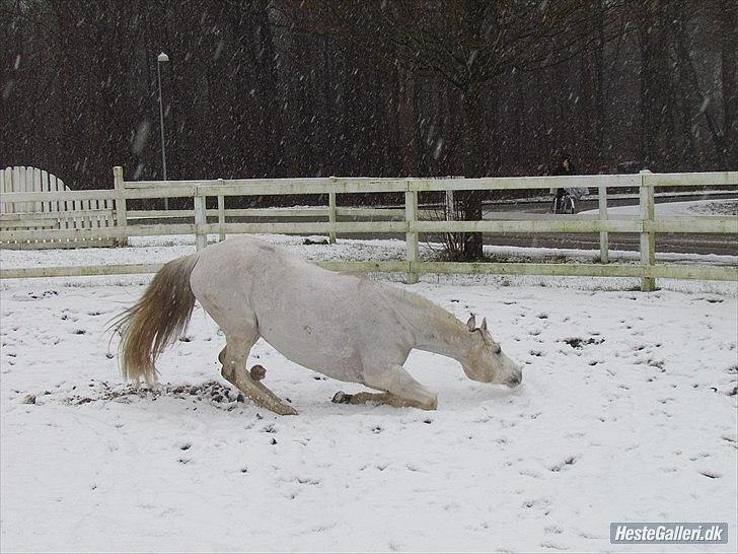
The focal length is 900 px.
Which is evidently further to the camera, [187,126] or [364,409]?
[187,126]

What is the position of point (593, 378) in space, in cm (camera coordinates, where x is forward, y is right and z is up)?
(638, 160, -73)

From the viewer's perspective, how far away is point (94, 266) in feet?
33.0

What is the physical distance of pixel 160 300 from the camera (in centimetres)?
624

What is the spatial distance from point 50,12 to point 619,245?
25.9 meters

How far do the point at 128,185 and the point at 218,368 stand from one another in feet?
29.9

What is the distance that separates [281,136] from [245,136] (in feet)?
4.22

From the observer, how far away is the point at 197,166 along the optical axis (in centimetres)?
3481

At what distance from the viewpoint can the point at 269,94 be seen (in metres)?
32.1

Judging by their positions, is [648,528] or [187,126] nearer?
[648,528]

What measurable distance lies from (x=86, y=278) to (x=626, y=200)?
19.8 meters

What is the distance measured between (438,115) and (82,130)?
1352 cm

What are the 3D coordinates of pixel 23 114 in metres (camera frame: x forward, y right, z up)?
(37.28, -14.35, 6.77)

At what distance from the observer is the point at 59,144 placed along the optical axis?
124ft

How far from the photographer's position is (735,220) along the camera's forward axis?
845cm

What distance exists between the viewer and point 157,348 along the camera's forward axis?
6.21 metres

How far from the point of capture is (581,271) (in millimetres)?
8969

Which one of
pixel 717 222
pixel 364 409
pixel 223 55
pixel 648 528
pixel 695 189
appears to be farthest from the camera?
pixel 223 55

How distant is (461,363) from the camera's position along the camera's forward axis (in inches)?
244

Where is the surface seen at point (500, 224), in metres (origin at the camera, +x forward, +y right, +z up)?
(9.34, 1.37, 0.54)

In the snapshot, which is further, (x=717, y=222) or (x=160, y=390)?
(x=717, y=222)

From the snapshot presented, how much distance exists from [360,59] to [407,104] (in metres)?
7.74

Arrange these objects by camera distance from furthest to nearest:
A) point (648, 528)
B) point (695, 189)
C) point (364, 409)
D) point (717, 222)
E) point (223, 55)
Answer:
1. point (223, 55)
2. point (695, 189)
3. point (717, 222)
4. point (364, 409)
5. point (648, 528)
